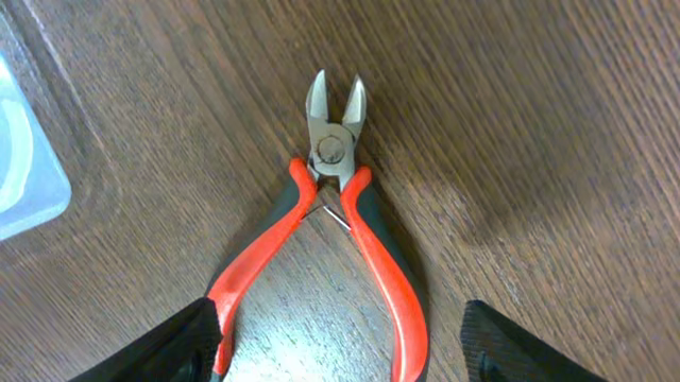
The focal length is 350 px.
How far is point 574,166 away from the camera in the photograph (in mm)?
110

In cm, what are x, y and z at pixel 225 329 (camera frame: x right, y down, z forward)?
(-3.7, 4.6, 11.3)

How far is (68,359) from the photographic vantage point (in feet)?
0.421

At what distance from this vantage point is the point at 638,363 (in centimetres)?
12.3

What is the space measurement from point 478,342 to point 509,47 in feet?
0.279

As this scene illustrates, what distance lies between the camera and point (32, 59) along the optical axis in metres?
0.108

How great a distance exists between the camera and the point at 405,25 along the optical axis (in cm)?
10.3

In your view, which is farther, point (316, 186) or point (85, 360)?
point (85, 360)

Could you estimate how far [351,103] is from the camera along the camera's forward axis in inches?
4.00

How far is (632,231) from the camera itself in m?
0.114

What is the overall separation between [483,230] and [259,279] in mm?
78

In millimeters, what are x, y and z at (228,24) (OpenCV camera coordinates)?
(-33, -50, 105)

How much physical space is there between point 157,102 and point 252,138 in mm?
32

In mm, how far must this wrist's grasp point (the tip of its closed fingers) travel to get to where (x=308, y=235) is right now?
31

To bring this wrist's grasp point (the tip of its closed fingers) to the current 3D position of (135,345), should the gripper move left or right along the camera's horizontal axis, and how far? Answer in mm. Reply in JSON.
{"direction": "left", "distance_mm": 39}

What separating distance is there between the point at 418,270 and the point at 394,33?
0.252 ft

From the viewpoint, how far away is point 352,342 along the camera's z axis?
0.406ft

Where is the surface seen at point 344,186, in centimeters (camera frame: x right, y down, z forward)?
(0.2, -0.1, 10.2)

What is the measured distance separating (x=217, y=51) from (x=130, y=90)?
0.031 metres

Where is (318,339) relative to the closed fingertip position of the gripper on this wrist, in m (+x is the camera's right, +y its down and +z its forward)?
(-0.007, 0.019, 0.029)

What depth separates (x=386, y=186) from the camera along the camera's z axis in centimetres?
11.3

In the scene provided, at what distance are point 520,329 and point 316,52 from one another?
0.091m

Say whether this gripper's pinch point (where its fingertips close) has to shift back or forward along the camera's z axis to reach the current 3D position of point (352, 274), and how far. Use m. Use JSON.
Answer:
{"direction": "forward", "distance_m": 0.024}

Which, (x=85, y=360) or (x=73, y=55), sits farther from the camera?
(x=85, y=360)
